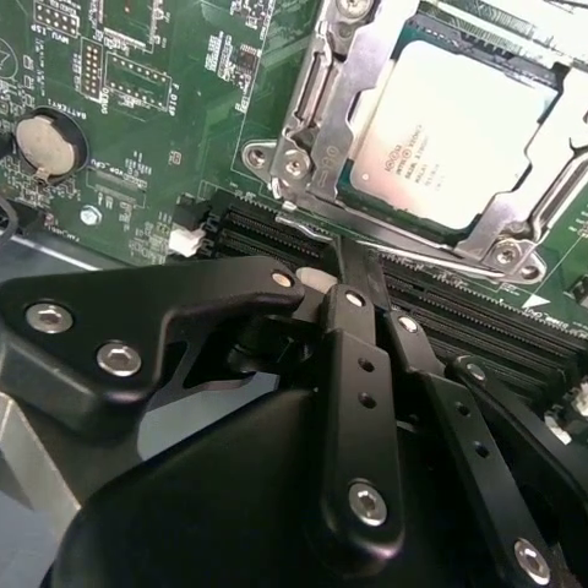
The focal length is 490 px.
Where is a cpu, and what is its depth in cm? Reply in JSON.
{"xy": [452, 129], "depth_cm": 12.8}
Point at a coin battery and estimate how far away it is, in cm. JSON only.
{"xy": [48, 145], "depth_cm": 15.7}
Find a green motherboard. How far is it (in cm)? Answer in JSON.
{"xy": [161, 74], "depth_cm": 14.3}
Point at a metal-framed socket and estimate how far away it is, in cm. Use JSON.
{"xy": [293, 135], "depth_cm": 14.1}
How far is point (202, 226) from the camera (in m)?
0.157
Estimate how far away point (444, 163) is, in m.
0.134
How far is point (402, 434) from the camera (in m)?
0.094
